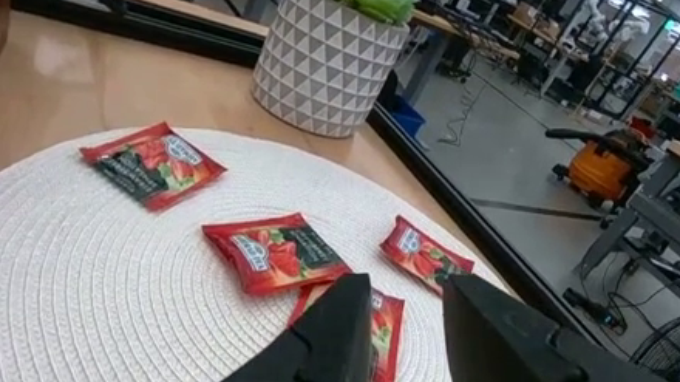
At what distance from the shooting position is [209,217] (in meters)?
0.323

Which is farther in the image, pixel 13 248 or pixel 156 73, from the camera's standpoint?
pixel 156 73

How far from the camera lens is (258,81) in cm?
50.9

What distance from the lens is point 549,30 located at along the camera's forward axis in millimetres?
4649

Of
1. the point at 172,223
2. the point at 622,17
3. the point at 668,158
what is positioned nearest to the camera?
the point at 172,223

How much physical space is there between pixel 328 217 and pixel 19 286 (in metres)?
0.210

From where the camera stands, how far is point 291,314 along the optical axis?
0.279 m

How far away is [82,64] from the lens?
0.427 metres

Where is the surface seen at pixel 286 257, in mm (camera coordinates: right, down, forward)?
(-33, 41, 308)

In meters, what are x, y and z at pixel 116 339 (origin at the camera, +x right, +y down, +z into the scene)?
(-0.099, 0.066, 0.223)

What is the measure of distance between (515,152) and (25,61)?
3.854 meters

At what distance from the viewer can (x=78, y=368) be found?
0.205 meters

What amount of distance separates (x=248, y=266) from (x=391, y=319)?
0.093 metres

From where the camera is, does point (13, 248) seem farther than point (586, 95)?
No

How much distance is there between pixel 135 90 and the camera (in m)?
0.427

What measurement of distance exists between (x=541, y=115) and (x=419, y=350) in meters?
4.913

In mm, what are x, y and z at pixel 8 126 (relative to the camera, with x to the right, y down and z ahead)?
(-208, -41, 319)

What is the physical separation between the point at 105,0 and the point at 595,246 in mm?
2663

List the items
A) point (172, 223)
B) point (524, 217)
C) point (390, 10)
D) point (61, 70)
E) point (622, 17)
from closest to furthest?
point (172, 223) → point (61, 70) → point (390, 10) → point (524, 217) → point (622, 17)

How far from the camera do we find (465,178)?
301.8 cm

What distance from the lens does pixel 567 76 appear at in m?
4.729

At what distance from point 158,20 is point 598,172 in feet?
11.729

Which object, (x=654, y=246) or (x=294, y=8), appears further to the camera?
(x=654, y=246)
